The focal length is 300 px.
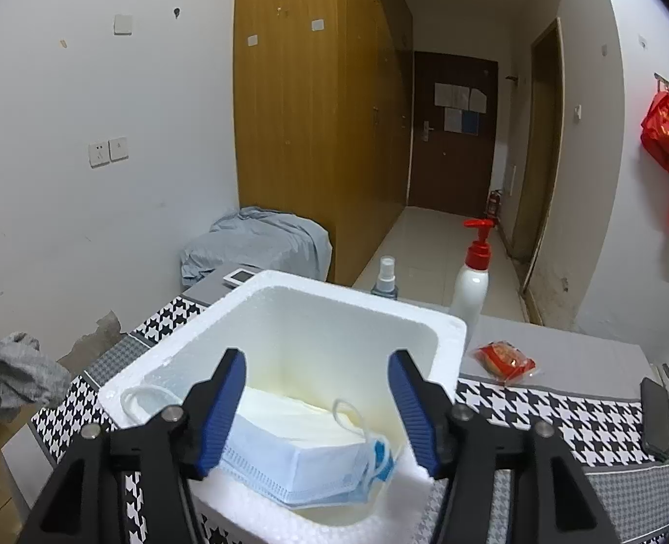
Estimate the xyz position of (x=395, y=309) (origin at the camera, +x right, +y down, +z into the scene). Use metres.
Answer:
(0.044, 0.027, 0.210)

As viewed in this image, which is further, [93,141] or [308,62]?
[308,62]

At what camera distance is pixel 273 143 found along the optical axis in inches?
54.60

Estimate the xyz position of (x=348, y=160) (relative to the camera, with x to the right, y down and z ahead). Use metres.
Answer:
(0.078, -0.577, 1.469)

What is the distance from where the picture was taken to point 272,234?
1.364 metres

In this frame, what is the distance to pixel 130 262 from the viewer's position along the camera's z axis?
1.013 metres

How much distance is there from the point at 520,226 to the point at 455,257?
72.3cm

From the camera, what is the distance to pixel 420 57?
2.852 metres

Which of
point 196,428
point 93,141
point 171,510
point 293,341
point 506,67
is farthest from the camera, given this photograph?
point 506,67

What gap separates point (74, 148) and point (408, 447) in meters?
1.170

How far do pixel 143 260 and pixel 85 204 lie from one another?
1.241ft

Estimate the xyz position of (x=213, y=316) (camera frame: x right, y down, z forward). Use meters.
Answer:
(-0.085, 0.031, 0.198)

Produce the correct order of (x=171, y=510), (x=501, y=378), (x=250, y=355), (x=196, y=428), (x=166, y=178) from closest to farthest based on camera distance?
(x=171, y=510)
(x=196, y=428)
(x=250, y=355)
(x=501, y=378)
(x=166, y=178)

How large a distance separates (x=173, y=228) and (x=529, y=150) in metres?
2.711

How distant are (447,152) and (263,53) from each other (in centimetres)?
277.5

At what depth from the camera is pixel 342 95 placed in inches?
48.03

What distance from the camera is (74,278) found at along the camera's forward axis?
76.9cm

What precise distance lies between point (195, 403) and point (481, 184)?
3.906 meters

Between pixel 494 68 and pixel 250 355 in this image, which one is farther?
pixel 494 68

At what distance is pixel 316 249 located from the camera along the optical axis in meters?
1.410

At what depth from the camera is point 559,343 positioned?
1.287 ft

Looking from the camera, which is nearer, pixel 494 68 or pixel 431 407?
pixel 431 407

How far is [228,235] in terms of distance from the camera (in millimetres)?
1368
